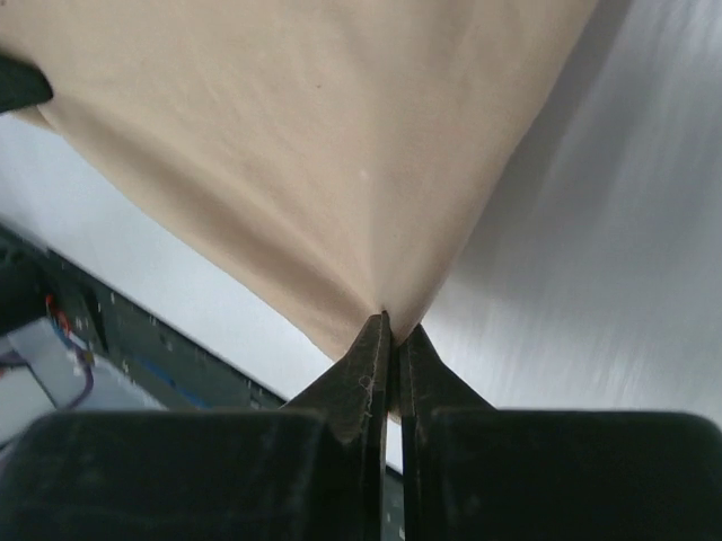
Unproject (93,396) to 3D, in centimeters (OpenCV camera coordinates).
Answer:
(-30.6, 14.5, 58.6)

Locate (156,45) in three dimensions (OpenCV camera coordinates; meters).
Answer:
(-0.074, -0.082, 0.184)

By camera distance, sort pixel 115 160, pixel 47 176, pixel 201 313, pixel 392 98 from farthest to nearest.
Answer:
pixel 47 176, pixel 201 313, pixel 115 160, pixel 392 98

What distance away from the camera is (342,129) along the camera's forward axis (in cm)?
14.5

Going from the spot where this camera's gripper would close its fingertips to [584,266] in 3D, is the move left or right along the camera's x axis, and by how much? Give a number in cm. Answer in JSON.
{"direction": "right", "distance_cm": 5.3}

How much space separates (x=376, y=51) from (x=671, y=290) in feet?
0.33

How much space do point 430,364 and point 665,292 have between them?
7.0 centimetres

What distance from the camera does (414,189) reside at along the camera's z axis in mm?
135

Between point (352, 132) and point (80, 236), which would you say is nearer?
point (352, 132)

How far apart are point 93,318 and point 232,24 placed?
1.155 feet

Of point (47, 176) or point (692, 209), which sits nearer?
point (692, 209)

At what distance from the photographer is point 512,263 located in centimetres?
14.8

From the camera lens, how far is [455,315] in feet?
0.57

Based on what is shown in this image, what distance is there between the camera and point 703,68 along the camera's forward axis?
0.313ft

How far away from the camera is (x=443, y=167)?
130 millimetres

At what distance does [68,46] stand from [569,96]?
0.687 ft

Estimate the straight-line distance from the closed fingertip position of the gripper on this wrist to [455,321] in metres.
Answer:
0.04

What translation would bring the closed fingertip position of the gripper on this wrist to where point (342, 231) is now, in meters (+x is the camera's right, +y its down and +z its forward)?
(-0.016, -0.030, 0.010)

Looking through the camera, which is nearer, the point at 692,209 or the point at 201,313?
the point at 692,209

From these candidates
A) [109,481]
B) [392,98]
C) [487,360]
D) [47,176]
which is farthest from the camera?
[47,176]

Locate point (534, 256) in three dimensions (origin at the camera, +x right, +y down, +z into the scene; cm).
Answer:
(5.2, -0.4, 14.2)

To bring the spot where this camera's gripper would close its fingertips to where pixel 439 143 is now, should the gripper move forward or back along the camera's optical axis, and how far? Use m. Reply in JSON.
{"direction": "back", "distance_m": 0.021}

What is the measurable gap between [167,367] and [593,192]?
0.35m

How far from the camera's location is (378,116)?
5.30 inches

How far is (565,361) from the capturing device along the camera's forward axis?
0.15 meters

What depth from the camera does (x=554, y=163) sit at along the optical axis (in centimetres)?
12.5

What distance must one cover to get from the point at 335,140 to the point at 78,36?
0.452 feet
